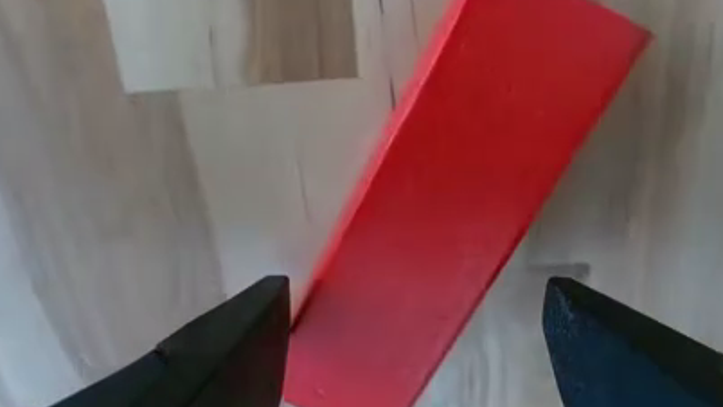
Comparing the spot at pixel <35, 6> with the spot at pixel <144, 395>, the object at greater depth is the spot at pixel <35, 6>.
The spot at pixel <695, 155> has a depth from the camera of 10.2 cm.
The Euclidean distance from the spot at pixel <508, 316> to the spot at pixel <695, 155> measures 4.6 cm.
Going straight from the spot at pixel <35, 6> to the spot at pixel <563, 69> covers 8.9 cm.
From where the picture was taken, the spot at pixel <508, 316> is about 11.6 cm away.
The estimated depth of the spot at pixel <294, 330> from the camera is 10.6 cm.
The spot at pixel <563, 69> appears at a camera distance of 8.6 cm.
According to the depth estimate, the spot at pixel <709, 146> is 10.1 cm from the camera.
